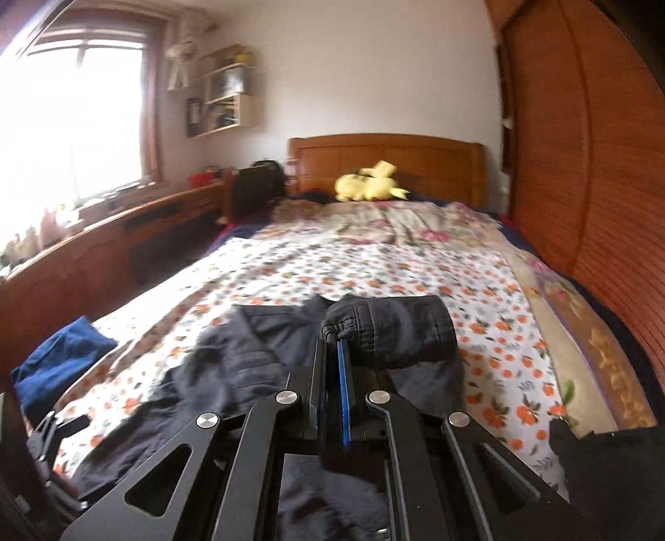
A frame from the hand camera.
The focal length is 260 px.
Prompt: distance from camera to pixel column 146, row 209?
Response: 1.15 m

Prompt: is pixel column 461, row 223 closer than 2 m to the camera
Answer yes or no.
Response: yes

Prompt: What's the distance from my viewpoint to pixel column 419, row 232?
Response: 1.21 m

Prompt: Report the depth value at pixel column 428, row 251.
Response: 0.94 m

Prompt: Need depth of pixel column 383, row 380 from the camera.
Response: 0.10 m

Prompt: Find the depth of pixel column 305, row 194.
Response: 1.73 m

